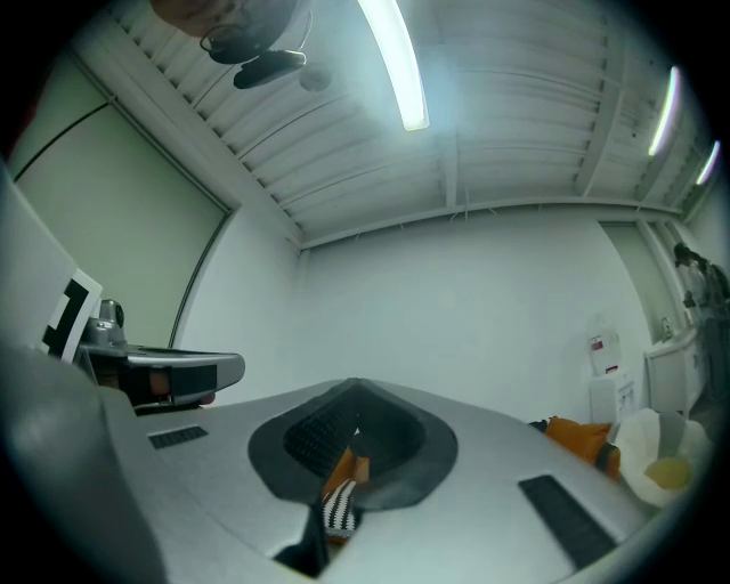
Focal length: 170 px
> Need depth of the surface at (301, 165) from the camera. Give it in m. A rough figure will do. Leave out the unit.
1.46
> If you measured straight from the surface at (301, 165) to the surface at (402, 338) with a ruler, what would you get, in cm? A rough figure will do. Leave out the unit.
194
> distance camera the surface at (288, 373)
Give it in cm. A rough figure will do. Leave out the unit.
166
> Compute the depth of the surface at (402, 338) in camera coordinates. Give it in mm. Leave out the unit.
1462
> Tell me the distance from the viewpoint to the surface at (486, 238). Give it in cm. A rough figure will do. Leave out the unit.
157
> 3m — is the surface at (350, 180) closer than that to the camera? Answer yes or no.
yes
